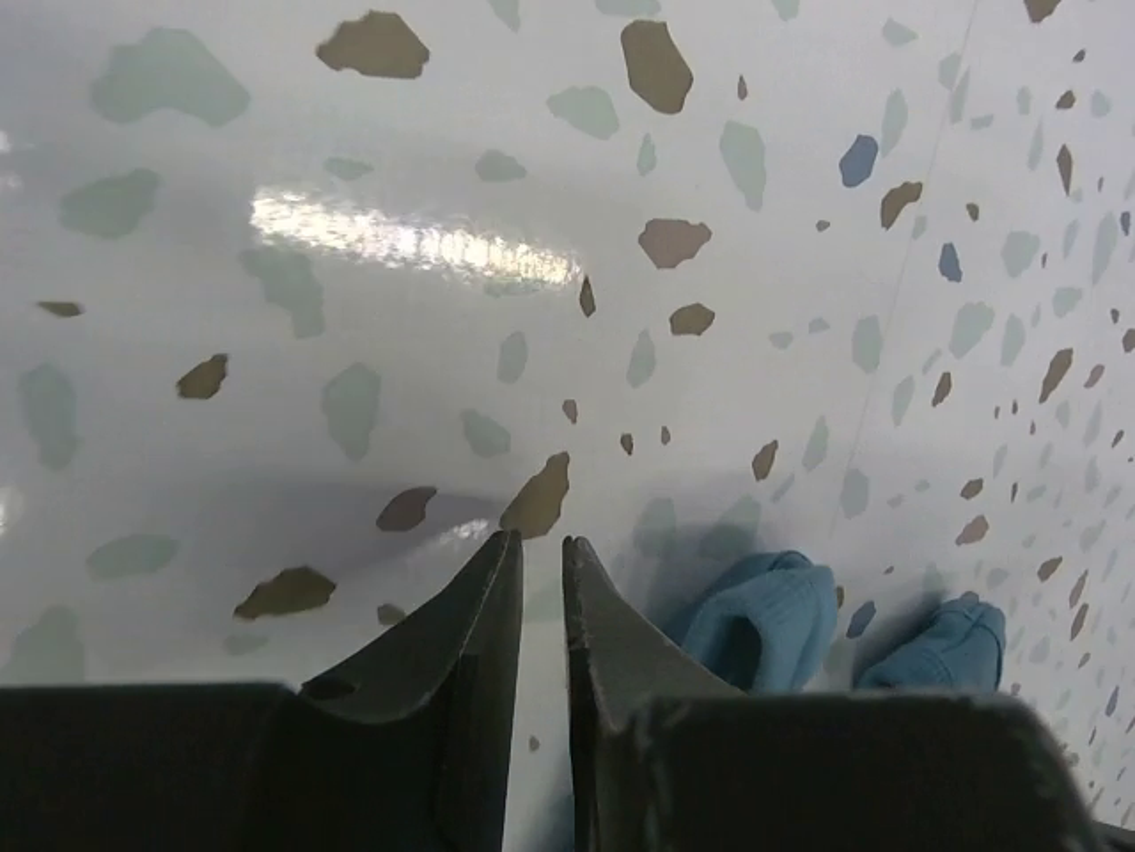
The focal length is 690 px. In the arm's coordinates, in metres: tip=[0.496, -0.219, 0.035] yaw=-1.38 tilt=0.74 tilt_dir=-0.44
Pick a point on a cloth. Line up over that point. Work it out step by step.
Cloth: pixel (758, 629)
Going straight down, the gripper lands at: (505, 516)
Gap right in the picture ≈ 0.046 m
Gap up in the picture ≈ -0.022 m
Picture right, in the arm's axes = (cos(yaw), sin(yaw)) = (cos(-1.38), sin(-1.38)) = (0.190, -0.982)
Picture up, in the arm's axes = (-sin(yaw), cos(yaw)) = (0.982, 0.190)
Move = gap right × picture right + gap up × picture up = 0.046 × (0.190, -0.982) + (-0.022) × (0.982, 0.190) = (-0.013, -0.049) m
Target = tip + move = (0.496, -0.219) + (-0.013, -0.049) = (0.483, -0.268) m
Length of the move = √((-0.013)² + (-0.049)²) = 0.051 m
Lined up to begin with (within 0.02 m)? 0.051 ≥ 0.02, so no
